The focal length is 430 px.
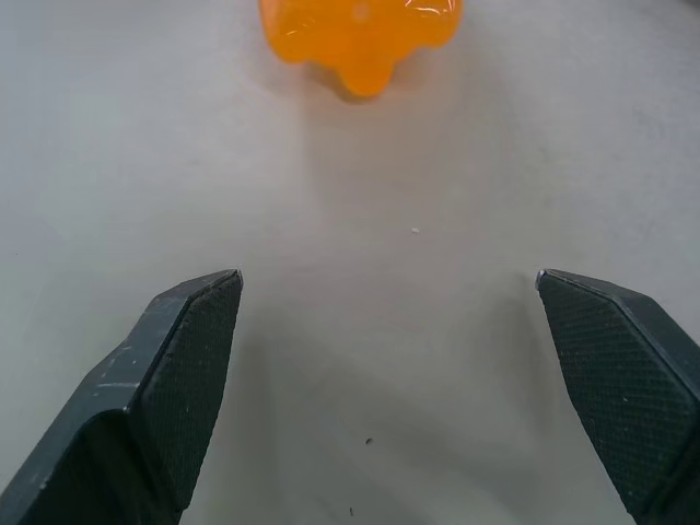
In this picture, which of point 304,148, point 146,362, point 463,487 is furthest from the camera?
point 304,148

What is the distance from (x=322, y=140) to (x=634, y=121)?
0.096 meters

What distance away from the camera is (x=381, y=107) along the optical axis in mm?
133

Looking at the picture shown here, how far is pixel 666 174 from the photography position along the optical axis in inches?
4.81

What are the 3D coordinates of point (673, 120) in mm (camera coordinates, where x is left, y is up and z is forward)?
(-100, 44, 131)

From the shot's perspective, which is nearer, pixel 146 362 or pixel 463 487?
pixel 146 362

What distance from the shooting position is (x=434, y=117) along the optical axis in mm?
130

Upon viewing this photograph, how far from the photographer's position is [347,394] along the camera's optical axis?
0.098 metres

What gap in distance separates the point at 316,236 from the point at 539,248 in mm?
59

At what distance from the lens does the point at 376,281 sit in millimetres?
110

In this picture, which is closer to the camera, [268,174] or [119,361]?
[119,361]

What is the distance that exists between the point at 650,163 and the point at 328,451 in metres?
0.120

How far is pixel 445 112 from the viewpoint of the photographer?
13.1 centimetres

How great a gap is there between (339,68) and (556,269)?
79 millimetres

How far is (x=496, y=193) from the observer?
0.119 m

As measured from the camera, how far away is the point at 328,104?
5.27 inches

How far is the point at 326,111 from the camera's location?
0.133 m

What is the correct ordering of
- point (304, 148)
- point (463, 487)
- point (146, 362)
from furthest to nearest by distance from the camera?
point (304, 148), point (463, 487), point (146, 362)

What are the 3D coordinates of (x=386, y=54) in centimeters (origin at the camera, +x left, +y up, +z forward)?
(-1.0, 5.7, 11.6)

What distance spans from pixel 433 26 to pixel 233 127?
6.4 cm

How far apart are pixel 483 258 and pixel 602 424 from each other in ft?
0.160

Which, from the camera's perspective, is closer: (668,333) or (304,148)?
(668,333)

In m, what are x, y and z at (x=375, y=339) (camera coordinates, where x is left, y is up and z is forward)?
(-0.006, -0.018, 0.103)
